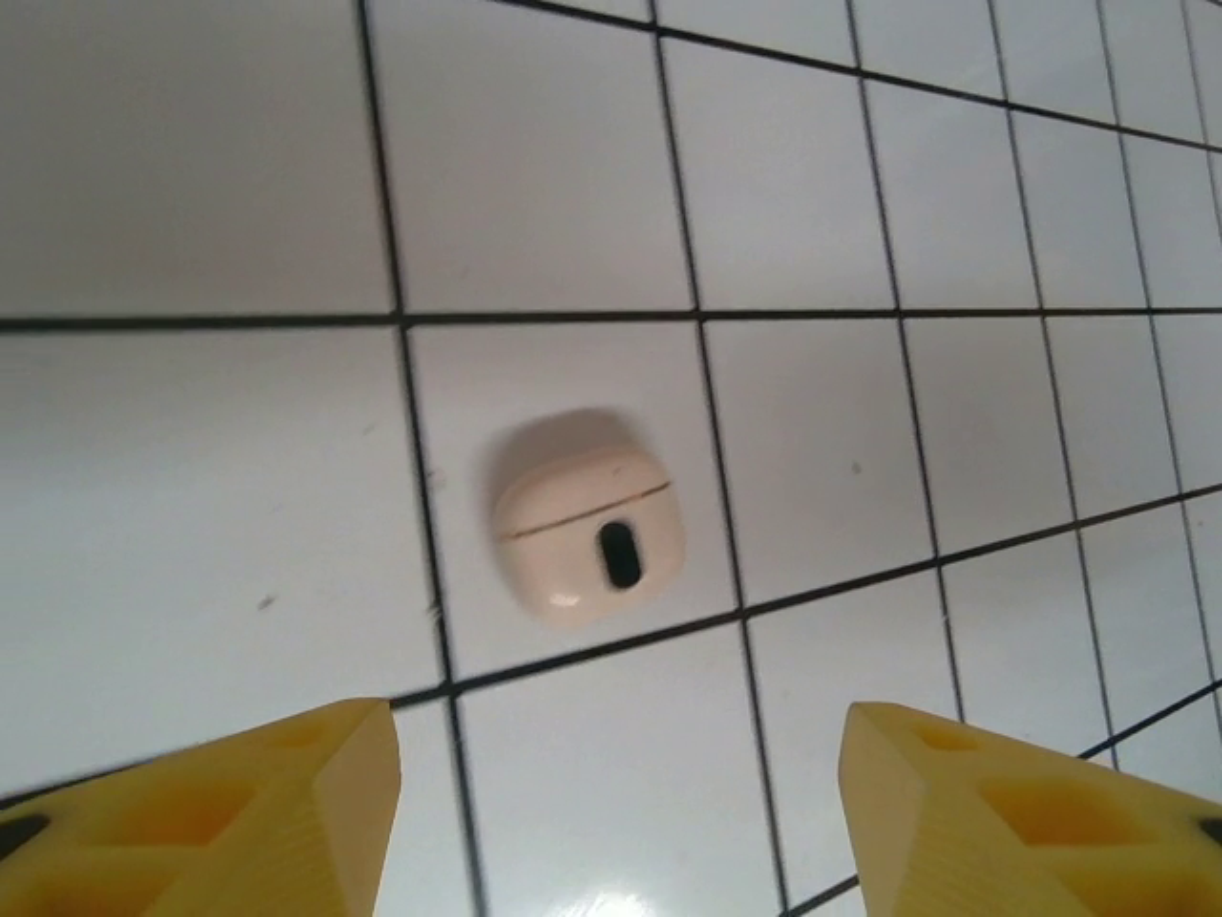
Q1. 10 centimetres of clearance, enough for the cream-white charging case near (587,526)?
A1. Yes.

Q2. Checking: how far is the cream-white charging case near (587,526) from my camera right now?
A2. 19.9 centimetres.

